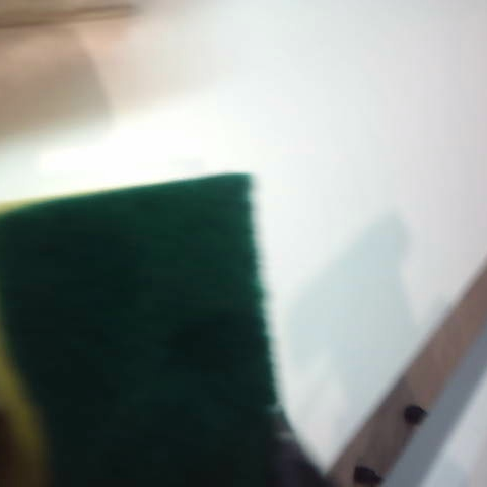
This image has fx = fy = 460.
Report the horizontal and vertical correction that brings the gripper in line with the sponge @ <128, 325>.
Left 0.1 centimeters; up 1.6 centimeters
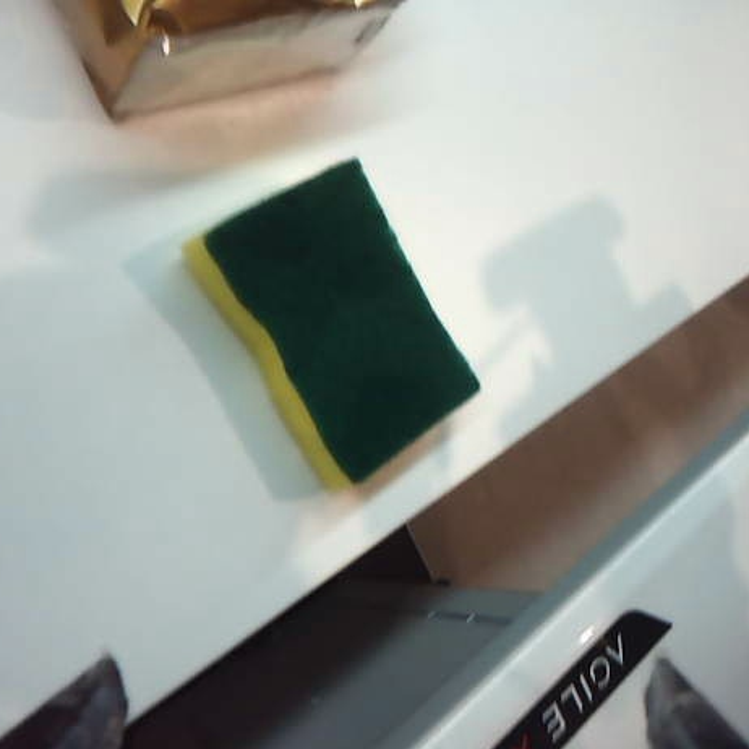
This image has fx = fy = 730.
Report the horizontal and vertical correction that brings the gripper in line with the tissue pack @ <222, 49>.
Left 6.7 centimeters; up 6.0 centimeters
